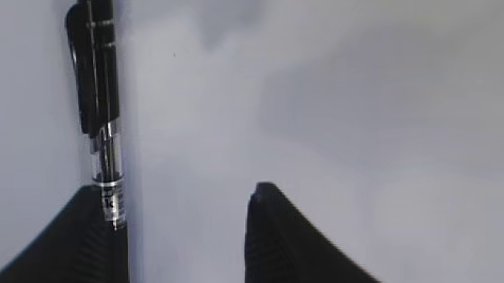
Operator: Determine the axial distance between the fingertips and the pen seen at <104, 112>.
Robot: Approx. 6.1 cm.
Operator: how far left-right is the pen seen at <104, 112> relative to the hand
Robot: 2.3 cm left.
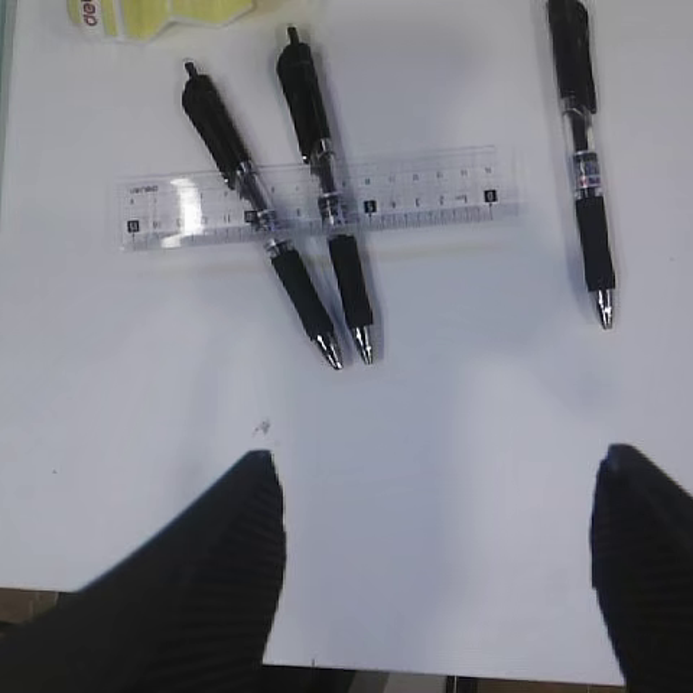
Operator: Determine the axial distance between the fingertips and the ruler seen at <407, 191>.
Robot: Approx. 19.2 cm.
Operator: how far left-right is the ruler seen at <407, 191> relative to the hand
Robot: 0.7 cm left.
